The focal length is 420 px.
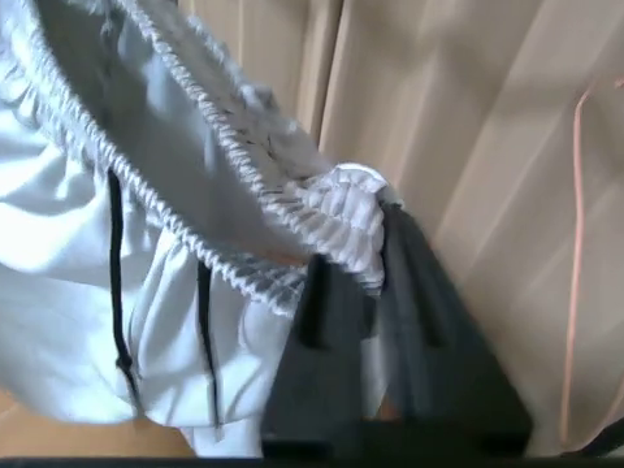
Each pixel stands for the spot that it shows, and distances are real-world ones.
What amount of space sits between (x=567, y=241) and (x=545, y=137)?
0.584 feet

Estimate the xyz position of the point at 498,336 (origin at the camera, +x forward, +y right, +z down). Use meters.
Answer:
(0.839, 0.384, 0.210)

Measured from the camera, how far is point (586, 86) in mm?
509

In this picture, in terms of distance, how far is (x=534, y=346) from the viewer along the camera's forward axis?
78.5cm

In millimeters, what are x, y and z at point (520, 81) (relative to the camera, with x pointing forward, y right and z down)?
(554, 285, -208)

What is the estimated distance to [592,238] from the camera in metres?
0.609

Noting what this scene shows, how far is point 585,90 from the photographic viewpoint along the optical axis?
51.3cm

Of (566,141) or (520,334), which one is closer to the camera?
(566,141)

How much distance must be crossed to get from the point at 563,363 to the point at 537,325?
0.090 m

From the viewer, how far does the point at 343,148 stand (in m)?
0.792

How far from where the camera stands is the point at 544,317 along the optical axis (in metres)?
0.740

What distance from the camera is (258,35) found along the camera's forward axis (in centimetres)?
79.1

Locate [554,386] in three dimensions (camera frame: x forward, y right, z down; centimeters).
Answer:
(80.4, 48.5, 30.5)

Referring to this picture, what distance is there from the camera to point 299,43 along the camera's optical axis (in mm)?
771

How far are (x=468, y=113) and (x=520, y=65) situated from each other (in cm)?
9.8

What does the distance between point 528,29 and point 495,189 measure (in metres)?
0.240

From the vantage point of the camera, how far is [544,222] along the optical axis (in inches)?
25.45

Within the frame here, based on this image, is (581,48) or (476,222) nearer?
(581,48)

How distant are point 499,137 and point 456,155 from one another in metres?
0.076

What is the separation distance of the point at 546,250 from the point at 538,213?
0.070 metres

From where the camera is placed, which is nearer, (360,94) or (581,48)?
(581,48)
